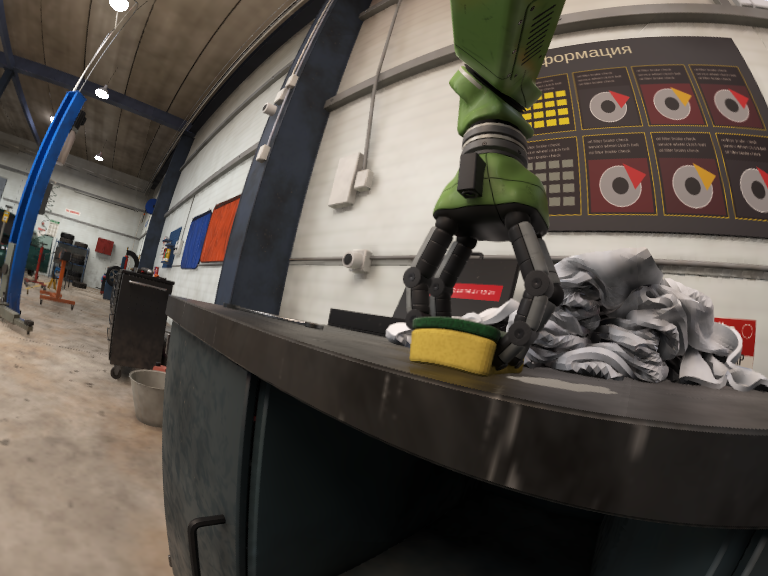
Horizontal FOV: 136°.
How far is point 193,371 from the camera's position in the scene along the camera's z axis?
0.39m

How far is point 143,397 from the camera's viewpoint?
4.633 ft

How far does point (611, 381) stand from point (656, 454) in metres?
0.22

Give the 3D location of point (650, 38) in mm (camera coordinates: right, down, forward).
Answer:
(1068, -1000, 691)

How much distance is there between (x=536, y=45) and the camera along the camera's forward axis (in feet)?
0.55

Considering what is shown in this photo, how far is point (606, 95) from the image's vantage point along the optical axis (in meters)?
0.83

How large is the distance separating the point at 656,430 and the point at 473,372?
0.12 metres

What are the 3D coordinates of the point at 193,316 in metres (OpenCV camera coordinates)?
(-0.259, 0.039, 0.387)

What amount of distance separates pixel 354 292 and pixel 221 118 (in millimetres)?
5019

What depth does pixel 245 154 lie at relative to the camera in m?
2.79

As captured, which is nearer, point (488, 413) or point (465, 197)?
point (488, 413)

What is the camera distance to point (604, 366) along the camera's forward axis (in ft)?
0.88

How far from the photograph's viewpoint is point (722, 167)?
0.54 meters

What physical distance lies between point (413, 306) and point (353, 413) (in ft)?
0.34

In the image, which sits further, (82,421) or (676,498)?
(82,421)

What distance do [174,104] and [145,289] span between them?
19.099 feet

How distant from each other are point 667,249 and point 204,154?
19.348ft

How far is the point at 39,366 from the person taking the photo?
1.37 metres

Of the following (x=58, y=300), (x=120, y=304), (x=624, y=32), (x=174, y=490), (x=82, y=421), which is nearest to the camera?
(x=174, y=490)

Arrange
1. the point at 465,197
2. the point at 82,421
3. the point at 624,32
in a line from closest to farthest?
the point at 465,197
the point at 624,32
the point at 82,421

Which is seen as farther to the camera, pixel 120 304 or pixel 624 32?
pixel 120 304

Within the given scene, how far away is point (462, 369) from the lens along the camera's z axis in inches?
7.43

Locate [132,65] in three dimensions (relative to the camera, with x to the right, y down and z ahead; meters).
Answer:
(-4.826, -4.269, 3.790)
